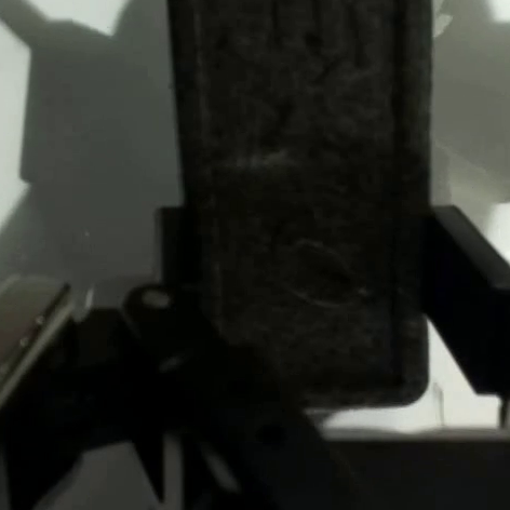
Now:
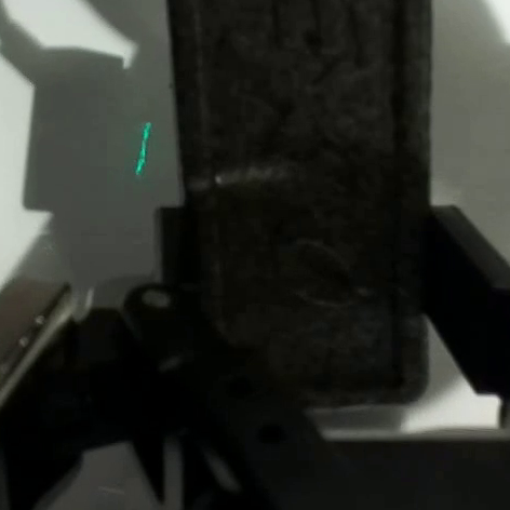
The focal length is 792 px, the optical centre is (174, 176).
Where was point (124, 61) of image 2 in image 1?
hidden
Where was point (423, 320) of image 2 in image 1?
on the gripper
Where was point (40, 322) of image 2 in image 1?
on the gripper
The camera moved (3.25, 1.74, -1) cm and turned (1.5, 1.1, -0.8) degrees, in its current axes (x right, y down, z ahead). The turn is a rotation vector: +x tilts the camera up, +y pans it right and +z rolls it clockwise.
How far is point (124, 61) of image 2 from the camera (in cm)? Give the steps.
In image 1: hidden, so can't triangulate
Depth by eye ≈ 24.8 cm
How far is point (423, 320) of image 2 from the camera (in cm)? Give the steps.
In image 1: it moves with the camera, so can't triangulate
Depth by eye ≈ 15.9 cm
